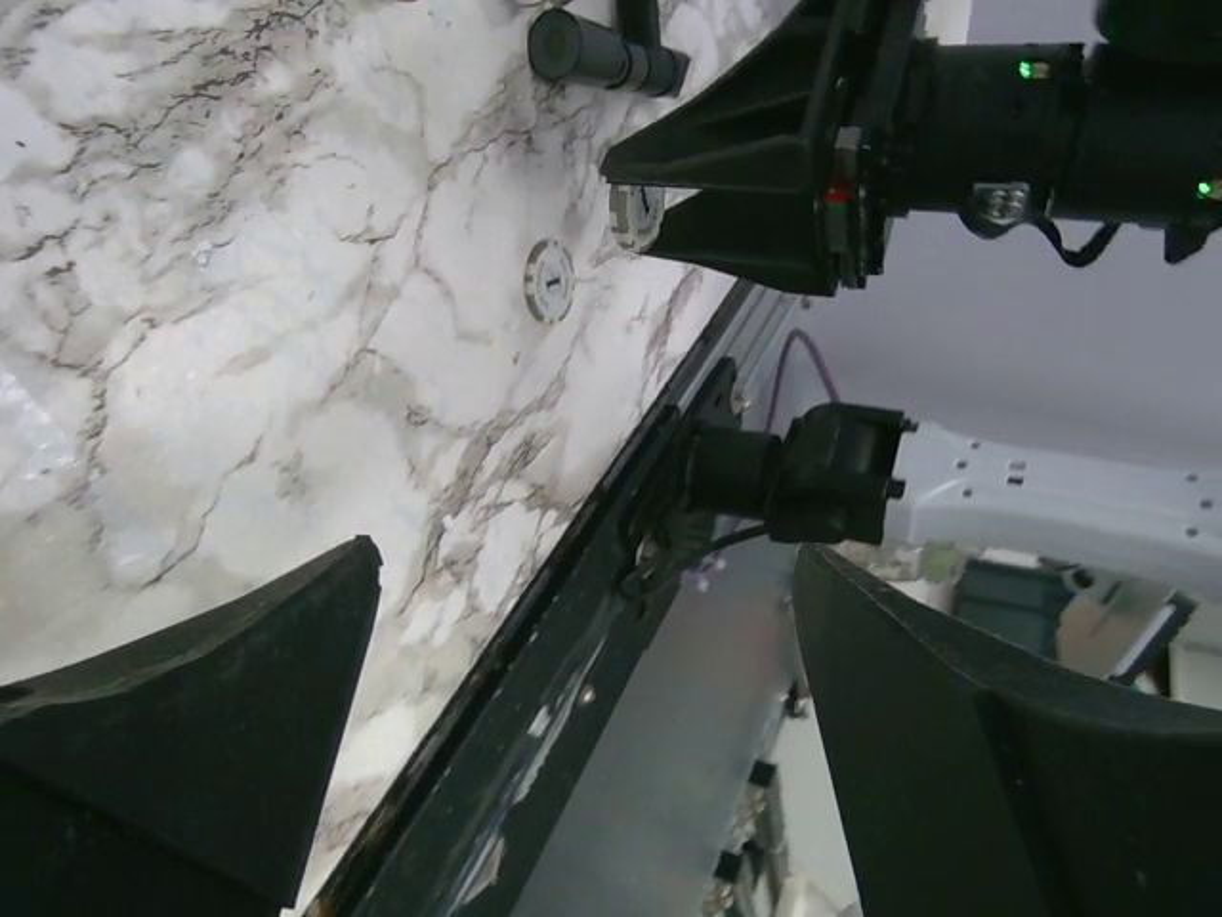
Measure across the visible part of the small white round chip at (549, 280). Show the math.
Actual size ~ 4.0 cm
Opposite edges: (549, 239), (549, 323)
Size in the image = 323 - 239 = 84 px
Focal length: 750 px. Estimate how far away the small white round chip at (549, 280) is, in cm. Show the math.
Distance = focal length * actual size / size in the image = 750 * 4.0 / 84 = 35.7 cm
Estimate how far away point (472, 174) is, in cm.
30.5
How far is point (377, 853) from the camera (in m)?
0.31
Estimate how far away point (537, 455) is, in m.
0.38
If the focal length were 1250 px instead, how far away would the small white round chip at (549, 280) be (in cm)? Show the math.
Distance = focal length * actual size / size in the image = 1250 * 4.0 / 84 = 59.5 cm
